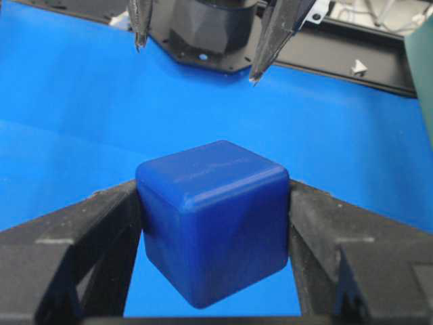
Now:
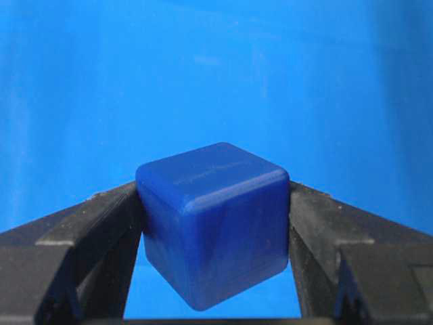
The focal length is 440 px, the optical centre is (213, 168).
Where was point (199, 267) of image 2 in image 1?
moved
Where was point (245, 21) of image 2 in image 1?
hidden
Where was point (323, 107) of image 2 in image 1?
hidden
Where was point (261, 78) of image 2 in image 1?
hidden
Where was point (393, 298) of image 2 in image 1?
on the gripper
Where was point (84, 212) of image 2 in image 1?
on the gripper
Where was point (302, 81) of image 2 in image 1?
hidden
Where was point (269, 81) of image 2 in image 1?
hidden
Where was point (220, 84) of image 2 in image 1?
hidden
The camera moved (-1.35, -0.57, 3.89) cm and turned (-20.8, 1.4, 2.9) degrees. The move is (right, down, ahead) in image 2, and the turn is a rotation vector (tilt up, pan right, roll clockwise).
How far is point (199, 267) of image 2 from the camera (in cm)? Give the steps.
Same point in image 1: it moved, so can't triangulate
Estimated depth ≈ 12.6 cm
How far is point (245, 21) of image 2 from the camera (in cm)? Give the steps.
Same point in image 1: hidden, so can't triangulate
Estimated depth ≈ 48.0 cm
